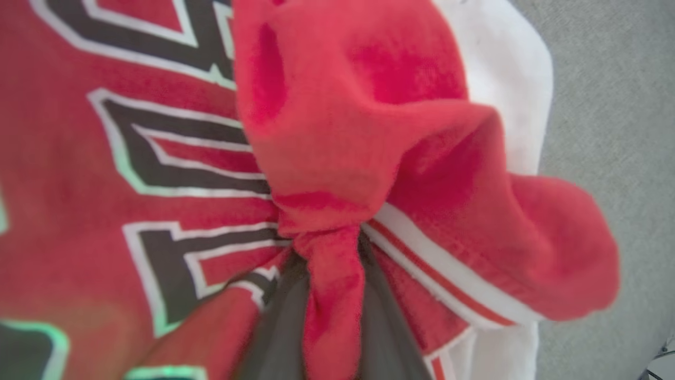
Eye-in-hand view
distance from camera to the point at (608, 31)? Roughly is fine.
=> 0.12 metres
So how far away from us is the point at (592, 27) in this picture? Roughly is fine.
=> 0.12 metres
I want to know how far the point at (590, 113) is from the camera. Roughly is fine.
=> 0.12 metres
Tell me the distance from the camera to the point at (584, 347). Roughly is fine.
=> 0.12 metres
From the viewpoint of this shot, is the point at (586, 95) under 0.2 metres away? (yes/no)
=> Yes
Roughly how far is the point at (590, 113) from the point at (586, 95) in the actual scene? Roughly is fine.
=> 0.01 metres
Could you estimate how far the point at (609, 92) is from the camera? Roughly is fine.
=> 0.12 metres
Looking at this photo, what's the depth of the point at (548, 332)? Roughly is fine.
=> 0.11 metres
